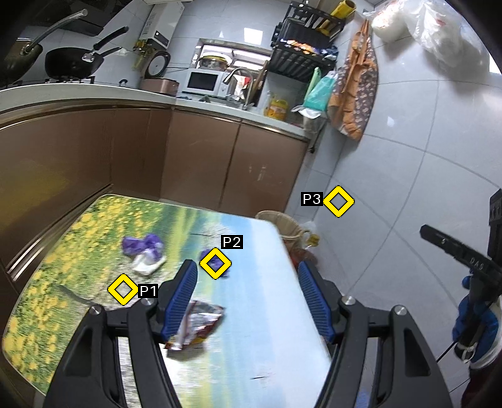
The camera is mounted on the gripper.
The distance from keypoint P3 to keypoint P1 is 99.9 centimeters.
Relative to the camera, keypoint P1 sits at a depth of 27.2 centimeters.
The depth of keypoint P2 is 37.9 centimeters.
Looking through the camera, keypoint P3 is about 95.6 centimeters away.
